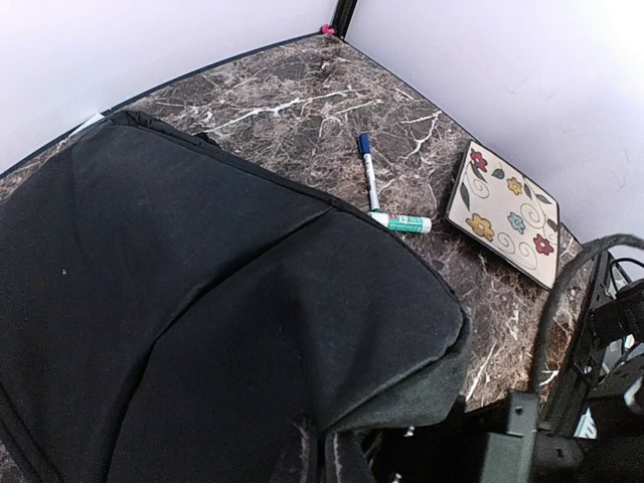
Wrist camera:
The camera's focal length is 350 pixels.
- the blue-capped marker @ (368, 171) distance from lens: 45.3cm
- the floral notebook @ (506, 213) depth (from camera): 47.6cm
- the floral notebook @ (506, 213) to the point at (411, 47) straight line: 40.2cm
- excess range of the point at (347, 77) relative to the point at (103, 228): 32.5cm
